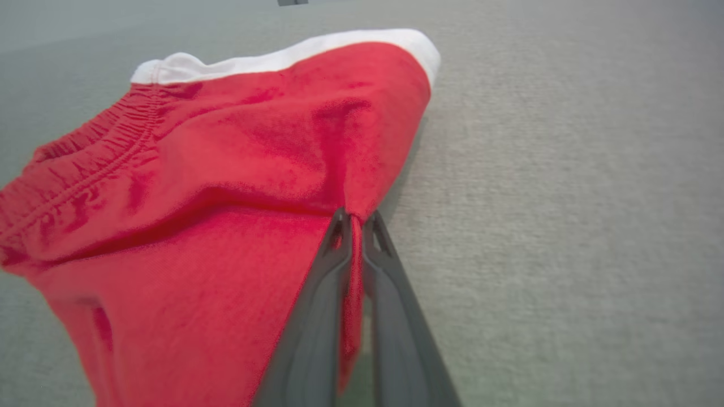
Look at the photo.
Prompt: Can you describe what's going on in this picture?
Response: A red piece of clothing with white trim and a gathered elastic edge is spread over a plain grayish surface. Two dark gripper fingers reach in from the bottom of the view and pinch a fold of the fabric. The rest of the surface to the right is bare.

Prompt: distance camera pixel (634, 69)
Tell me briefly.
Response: 16.6 cm.

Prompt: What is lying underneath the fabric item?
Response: A plain grayish surface is underneath it.

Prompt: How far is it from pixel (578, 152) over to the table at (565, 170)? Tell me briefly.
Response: It comes to 1.5 cm.

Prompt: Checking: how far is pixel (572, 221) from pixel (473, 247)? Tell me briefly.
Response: Around 4.5 cm.

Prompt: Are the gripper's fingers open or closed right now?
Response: They are closed, pinching a fold of fabric between their tips.

